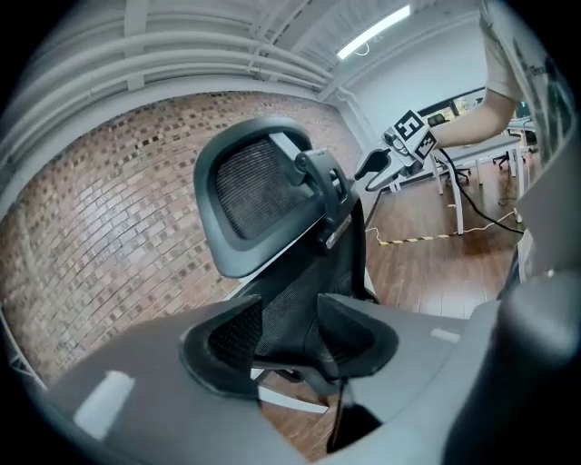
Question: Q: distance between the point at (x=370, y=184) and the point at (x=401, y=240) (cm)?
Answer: 164.3 cm

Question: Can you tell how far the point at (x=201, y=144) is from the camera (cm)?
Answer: 82.2 cm

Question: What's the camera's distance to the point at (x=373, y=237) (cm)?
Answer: 178.8 cm

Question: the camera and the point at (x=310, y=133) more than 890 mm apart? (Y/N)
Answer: Y

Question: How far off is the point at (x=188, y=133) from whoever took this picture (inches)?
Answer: 29.9 in

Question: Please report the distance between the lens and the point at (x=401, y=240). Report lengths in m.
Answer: 1.404 m

